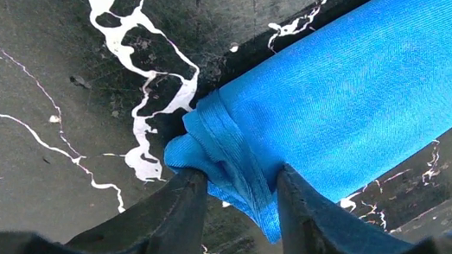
Must the jaws be moved left so they line up with the cloth near [366, 89]?
No.
How far does the camera sit from the cloth near [366, 89]?
~130 mm.
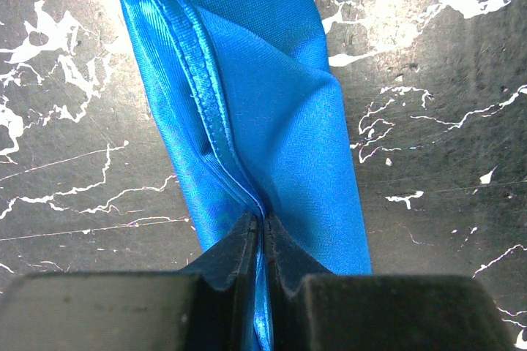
How far does the camera sit from the cloth near [244, 93]?
~128 mm.
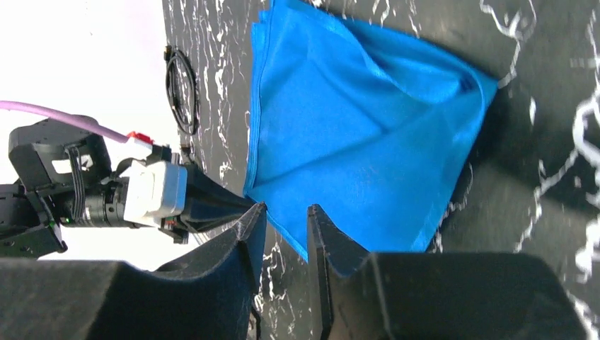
How far does the camera sit from the cloth near [369, 103]?
~220 mm.
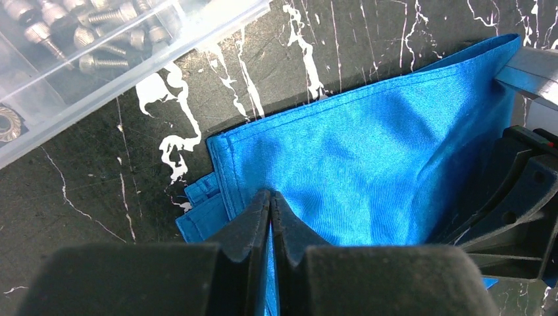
How far does the camera sit from the cloth near [368, 156]?
~175 mm.
